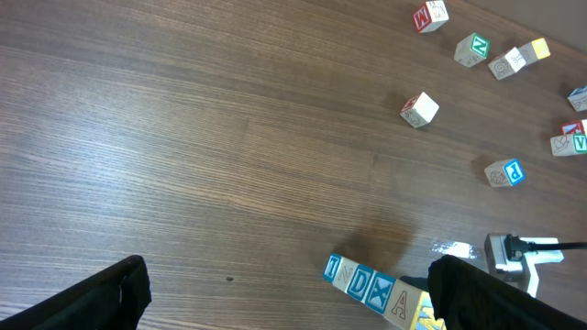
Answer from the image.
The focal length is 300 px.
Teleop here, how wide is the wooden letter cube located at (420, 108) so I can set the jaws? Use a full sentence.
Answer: The estimated width of the wooden letter cube located at (420, 108) is 4.0 centimeters.
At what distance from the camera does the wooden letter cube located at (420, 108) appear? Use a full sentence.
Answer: Measured from the camera, the wooden letter cube located at (420, 108) is 37.2 centimeters away.
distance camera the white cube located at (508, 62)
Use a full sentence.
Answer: Judging by eye, the white cube located at (508, 62) is 42.7 centimeters from the camera.
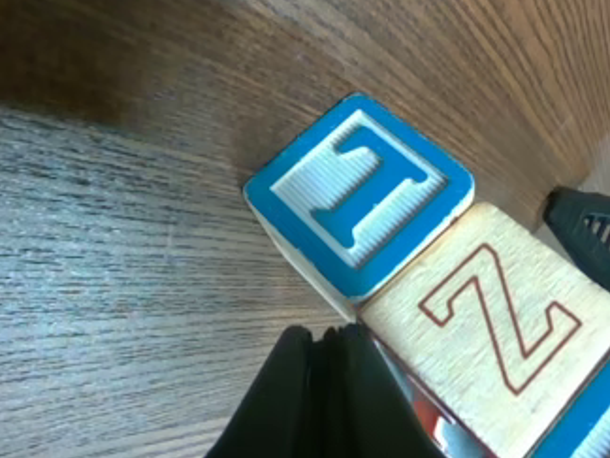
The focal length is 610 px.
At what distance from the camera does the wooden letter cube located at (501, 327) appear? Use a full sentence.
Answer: Measured from the camera, the wooden letter cube located at (501, 327) is 8.8 centimeters away.
